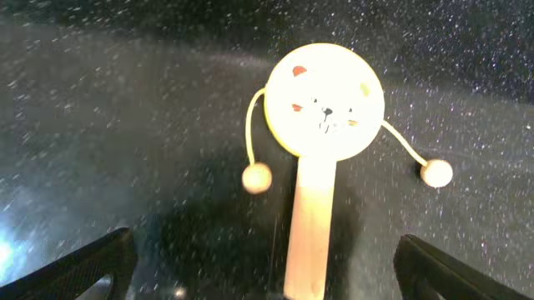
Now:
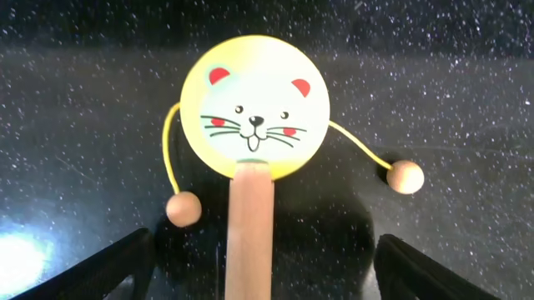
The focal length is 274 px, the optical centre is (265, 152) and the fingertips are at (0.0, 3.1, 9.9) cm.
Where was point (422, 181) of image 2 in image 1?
[449, 177]
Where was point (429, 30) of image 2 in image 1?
[457, 61]
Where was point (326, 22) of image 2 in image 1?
[380, 43]
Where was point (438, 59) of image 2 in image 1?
[463, 84]
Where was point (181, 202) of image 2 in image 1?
[258, 172]
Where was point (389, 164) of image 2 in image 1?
[425, 161]
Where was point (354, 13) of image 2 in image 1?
[402, 39]
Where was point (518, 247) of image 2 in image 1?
[519, 243]
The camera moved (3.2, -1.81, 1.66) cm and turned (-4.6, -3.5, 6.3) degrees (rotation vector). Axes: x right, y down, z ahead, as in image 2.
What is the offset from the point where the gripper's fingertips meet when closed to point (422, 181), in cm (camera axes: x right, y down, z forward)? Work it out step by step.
In image 1: (449, 177)
Lens distortion: small
Corrected for the turn = (449, 177) rotated by (4.6, 3.5, -6.3) degrees = (475, 133)
Parallax in x = 475 - 422 = 53 px
Pixels from centre = 475 - 265 = 210 px
Depth = (focal length * move right - pixels from centre * move ahead) / parallax = (274 * 3.2 - 210 * 1.66) / 53 = (876.8 - 348.6) / 53 = 528.2 / 53 = 10.0 cm
Right of the camera = (x - centre x) * depth / focal length = (422 - 265) * 10.0 / 274 = 5.7 cm
Down from the camera = (y - centre y) * depth / focal length = (181 - 152) * 10.0 / 274 = 1.1 cm
From the fingertips = (right, down, depth) - fingertips = (5.7, 1.1, 10.0) - (0.0, 3.1, 9.9) = (5.7, -2.0, 0.1) cm
Is that point where the fingertips would close? no
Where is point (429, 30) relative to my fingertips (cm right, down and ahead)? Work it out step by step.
In image 1: (457, 61)
Lens distortion: small
Corrected for the turn = (457, 61) rotated by (4.6, 3.5, -6.3) degrees = (477, 7)
Parallax in x = 477 - 429 = 48 px
Pixels from centre = 477 - 265 = 212 px
Depth = (focal length * move right - pixels from centre * move ahead) / parallax = (274 * 3.2 - 212 * 1.66) / 48 = (876.8 - 351.92) / 48 = 524.88 / 48 = 10.9 cm
Right of the camera = (x - centre x) * depth / focal length = (429 - 265) * 10.9 / 274 = 6.5 cm
Down from the camera = (y - centre y) * depth / focal length = (30 - 152) * 10.9 / 274 = -4.9 cm
From the fingertips = (right, down, depth) - fingertips = (6.5, -4.9, 10.9) - (0.0, 3.1, 9.9) = (6.5, -8.0, 1.0) cm
Is that point where the fingertips would close? no
